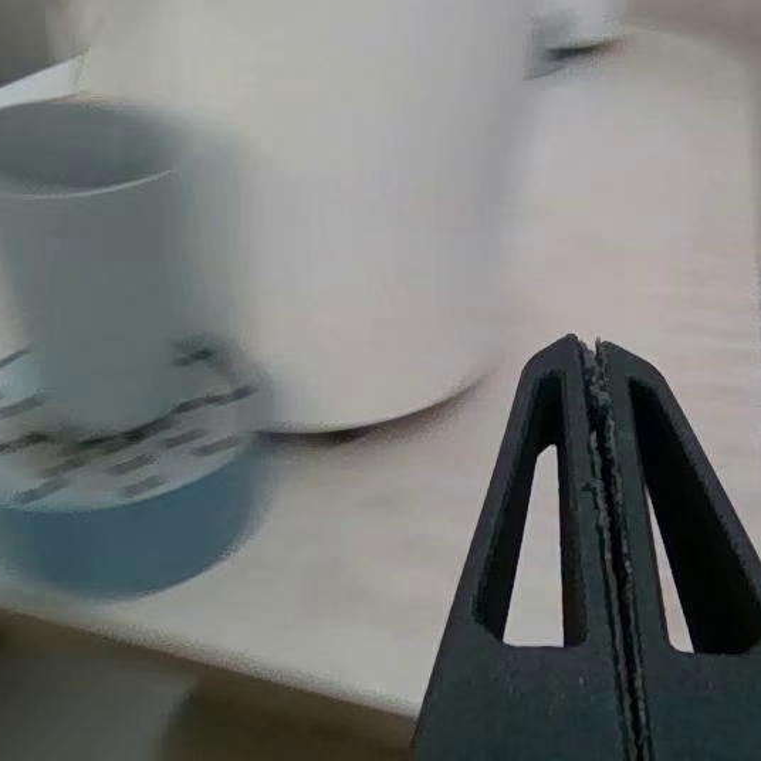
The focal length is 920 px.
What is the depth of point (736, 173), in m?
0.791
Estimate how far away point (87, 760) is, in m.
1.045
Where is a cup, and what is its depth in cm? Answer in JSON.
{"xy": [67, 169], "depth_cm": 34.8}
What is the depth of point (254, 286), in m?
0.398
